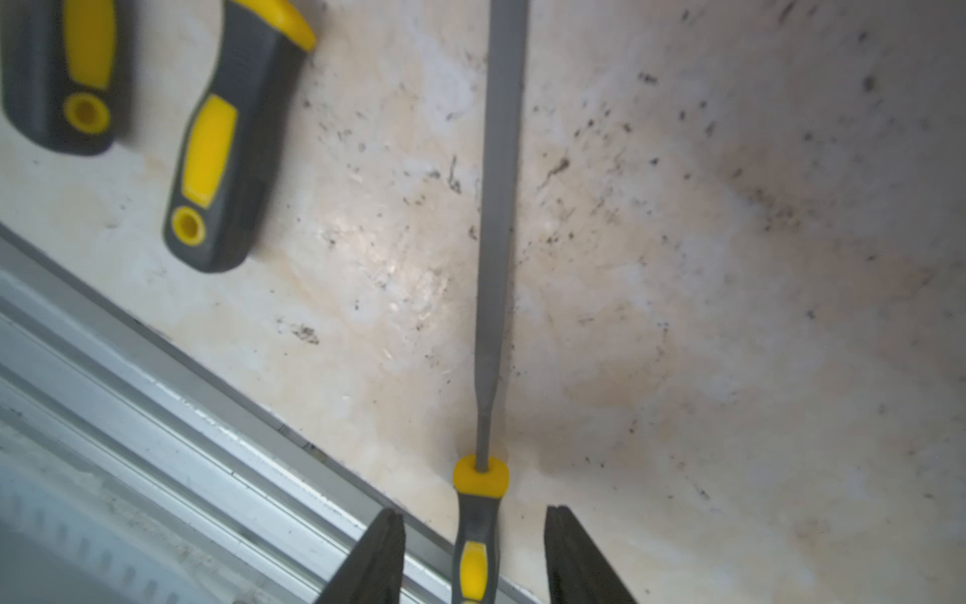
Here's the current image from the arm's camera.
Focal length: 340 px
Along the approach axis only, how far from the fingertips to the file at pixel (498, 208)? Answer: Approximately 1.8cm
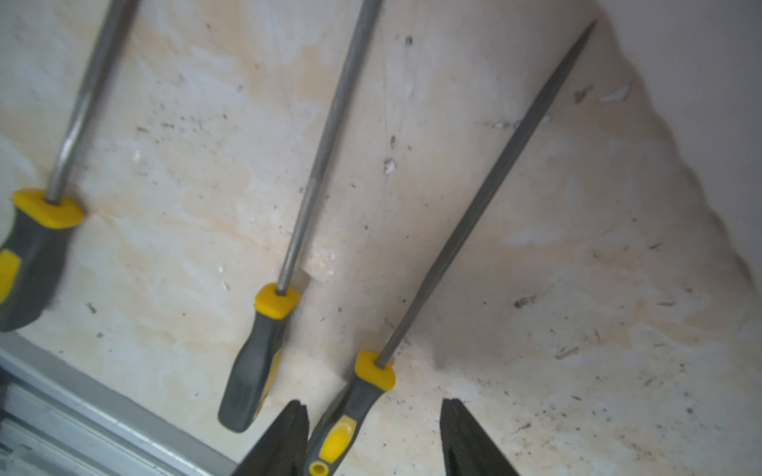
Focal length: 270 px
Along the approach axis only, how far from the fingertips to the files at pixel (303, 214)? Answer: Approximately 2.3cm
